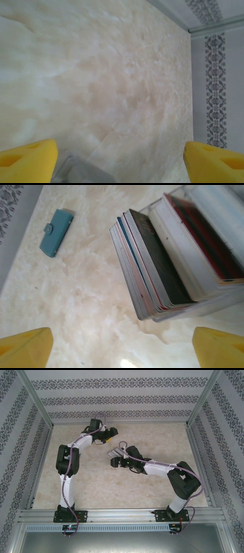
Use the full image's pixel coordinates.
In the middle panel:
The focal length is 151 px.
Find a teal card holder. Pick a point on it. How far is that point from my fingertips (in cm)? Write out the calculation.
Where the fingertips would meet: at (123, 334), depth ≈ 9.3 cm
Teal card holder: at (56, 232), depth ≈ 32.9 cm
Forward = object depth − fingertip depth = 32.9 − 9.3 = 23.6 cm
Right of the fingertips ≈ -14.5 cm
Down from the fingertips ≈ -13.5 cm
Total distance = √(forward² + right² + down²) = √(23.6² + (-14.5)² + (-13.5)²) = 30.8 cm
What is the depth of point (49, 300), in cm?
31.2
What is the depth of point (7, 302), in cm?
44.0
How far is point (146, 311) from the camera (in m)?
0.096
